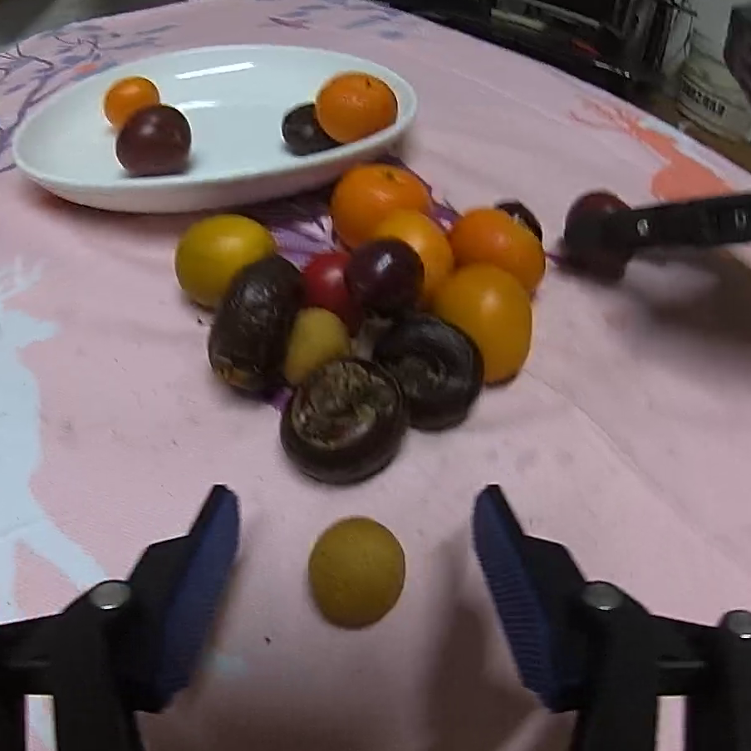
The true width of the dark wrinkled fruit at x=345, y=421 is 3.4 centimeters.
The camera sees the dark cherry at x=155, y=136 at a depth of 23.0 centimeters.
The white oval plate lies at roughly 34.4 centimeters from the camera.
